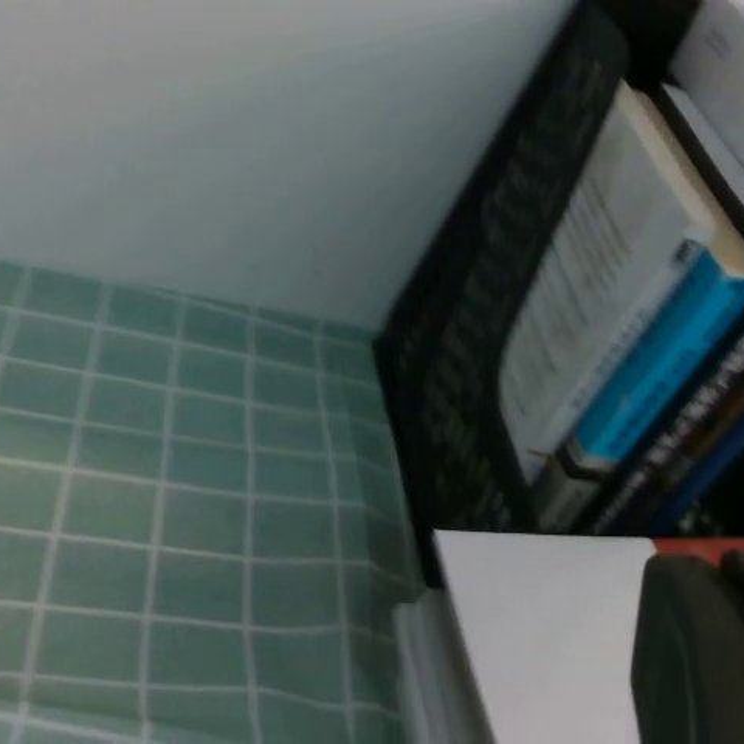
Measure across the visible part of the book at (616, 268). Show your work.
Real size ~ 16.4 cm
Edges: (524, 476), (670, 149)
Size in pixels = sqrt((670 - 524)**2 + (476 - 149)**2) = 358 px
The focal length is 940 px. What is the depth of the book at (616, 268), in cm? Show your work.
Depth = focal length * real size / size in pixels = 940 * 16.4 / 358 = 43.1 cm
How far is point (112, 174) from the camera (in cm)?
56.6
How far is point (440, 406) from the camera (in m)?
0.55
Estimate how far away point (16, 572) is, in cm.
42.9
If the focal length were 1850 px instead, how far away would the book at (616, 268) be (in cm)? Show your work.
Depth = focal length * real size / size in pixels = 1850 * 16.4 / 358 = 84.7 cm
